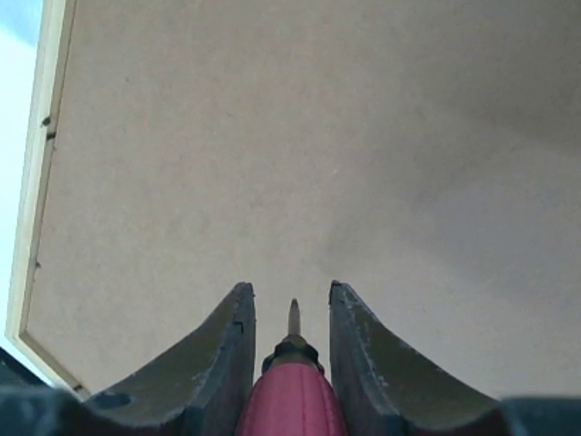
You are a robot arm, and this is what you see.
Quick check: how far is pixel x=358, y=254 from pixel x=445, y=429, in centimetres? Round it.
22 centimetres
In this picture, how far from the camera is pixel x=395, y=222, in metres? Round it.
0.23 metres
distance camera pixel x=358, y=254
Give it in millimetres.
248 millimetres
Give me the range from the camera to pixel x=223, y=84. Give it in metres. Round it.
0.26 metres
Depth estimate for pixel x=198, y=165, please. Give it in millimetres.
282 millimetres
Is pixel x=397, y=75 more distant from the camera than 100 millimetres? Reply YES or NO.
YES
